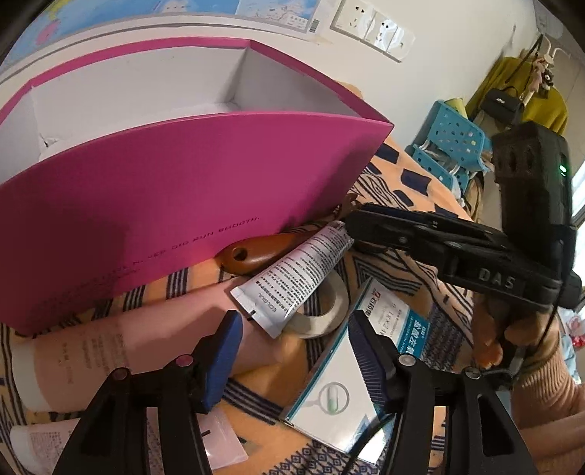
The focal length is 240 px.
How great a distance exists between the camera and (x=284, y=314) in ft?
0.428

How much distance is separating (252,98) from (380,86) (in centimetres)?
39.7

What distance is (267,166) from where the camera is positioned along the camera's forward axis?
0.114 meters

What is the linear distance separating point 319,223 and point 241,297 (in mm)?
103

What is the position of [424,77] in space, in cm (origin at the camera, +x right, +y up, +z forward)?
(38.7, 49.1, 50.0)

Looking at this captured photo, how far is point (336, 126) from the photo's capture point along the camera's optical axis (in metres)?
0.117

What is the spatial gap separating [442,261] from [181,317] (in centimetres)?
14.1

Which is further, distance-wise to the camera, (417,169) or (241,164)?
(417,169)

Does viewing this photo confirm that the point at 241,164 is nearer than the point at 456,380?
No

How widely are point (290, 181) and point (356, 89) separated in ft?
1.428

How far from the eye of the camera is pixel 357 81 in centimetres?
43.5

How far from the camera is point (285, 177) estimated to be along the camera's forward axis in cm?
13.2

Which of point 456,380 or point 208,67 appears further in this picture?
point 208,67

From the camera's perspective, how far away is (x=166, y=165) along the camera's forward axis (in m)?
0.076

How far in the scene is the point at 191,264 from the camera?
0.146 metres

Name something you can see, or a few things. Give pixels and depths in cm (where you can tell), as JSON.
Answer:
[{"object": "smaller pale tube", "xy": [154, 444]}, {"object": "white tube", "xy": [294, 276], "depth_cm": 14.2}, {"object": "brown wooden comb", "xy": [256, 249], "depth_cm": 15.6}, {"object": "blue chair", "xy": [451, 142], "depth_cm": 66.0}, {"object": "large pale pink tube", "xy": [122, 352], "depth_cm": 8.1}, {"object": "pink open box", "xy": [172, 184], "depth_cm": 8.5}]

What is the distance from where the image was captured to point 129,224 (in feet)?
0.278

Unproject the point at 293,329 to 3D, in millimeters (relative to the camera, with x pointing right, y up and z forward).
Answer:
(0, -55, 134)
